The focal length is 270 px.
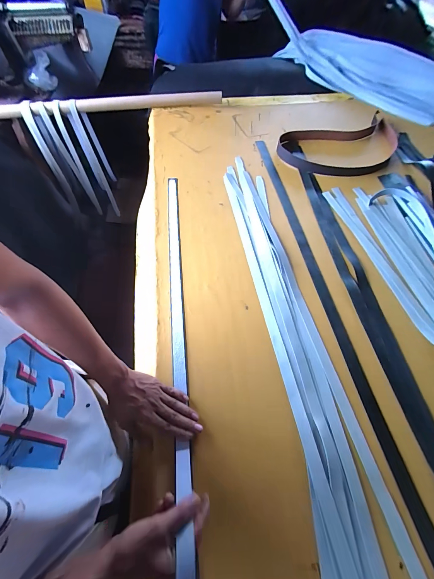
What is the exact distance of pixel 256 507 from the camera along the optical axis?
1.489 feet

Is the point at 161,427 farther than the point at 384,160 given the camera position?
No

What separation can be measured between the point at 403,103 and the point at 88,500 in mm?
1588

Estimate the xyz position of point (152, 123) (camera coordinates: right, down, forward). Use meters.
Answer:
(-0.254, -0.652, 1.049)

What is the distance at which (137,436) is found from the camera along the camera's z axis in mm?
469

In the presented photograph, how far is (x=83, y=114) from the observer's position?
1.06m

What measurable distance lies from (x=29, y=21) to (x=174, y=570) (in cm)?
170.9

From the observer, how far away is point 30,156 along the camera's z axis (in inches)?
45.58

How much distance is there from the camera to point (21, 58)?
1.16 meters

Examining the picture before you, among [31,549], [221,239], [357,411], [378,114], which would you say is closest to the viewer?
[31,549]

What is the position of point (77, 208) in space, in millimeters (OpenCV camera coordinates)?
(-726, -424, 1391)

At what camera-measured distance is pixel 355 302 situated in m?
0.62

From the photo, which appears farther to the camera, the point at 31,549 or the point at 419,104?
the point at 419,104

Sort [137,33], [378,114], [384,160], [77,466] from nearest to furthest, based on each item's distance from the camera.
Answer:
1. [77,466]
2. [384,160]
3. [378,114]
4. [137,33]

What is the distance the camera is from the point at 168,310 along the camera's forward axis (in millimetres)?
620

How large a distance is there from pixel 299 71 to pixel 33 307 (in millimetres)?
1405

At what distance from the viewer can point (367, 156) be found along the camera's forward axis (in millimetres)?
922

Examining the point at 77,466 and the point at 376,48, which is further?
the point at 376,48

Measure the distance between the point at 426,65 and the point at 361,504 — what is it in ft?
5.10

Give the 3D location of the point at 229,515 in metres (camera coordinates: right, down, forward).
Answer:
(0.021, 0.384, 0.454)

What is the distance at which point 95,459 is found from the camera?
360mm

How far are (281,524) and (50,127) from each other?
145.6 cm

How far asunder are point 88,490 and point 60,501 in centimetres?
3.9
